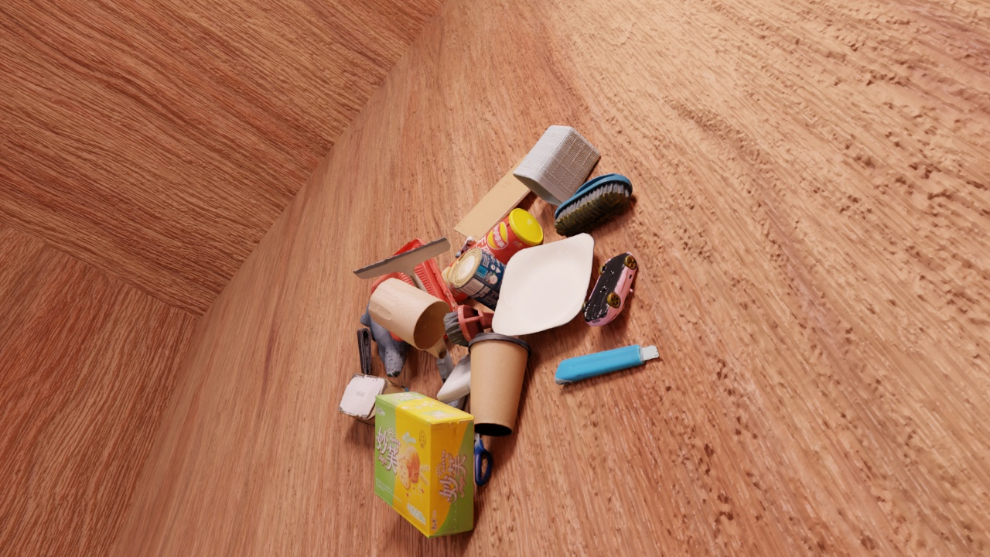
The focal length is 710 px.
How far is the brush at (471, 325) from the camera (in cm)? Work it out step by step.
Opposite edges: (443, 320), (492, 320)
Actual span across the line of sight ≈ 7.5 cm
Span in pixels = 492 - 443 = 49 px
Distance from the camera = focal length × actual span / span in pixels = 710 × 7.5 / 49 = 108.7 cm
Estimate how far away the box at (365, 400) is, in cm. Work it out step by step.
Opposite edges: (339, 409), (408, 390)
Actual span across the line of sight ≈ 13.7 cm
Span in pixels = √((408 - 339)² + (409 - 390)²) = 72 px
Distance from the camera = focal length × actual span / span in pixels = 710 × 13.7 / 72 = 135.1 cm
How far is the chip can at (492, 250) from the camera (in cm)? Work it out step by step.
Opposite edges: (519, 208), (454, 297)
Actual span across the line of sight ≈ 19.4 cm
Span in pixels = √((519 - 454)² + (297 - 208)²) = 110 px
Distance from the camera = focal length × actual span / span in pixels = 710 × 19.4 / 110 = 125.2 cm
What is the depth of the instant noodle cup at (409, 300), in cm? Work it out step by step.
Opposite edges: (439, 238), (439, 358)
Actual span across the line of sight ≈ 21.6 cm
Span in pixels = 358 - 238 = 120 px
Distance from the camera = focal length × actual span / span in pixels = 710 × 21.6 / 120 = 127.8 cm
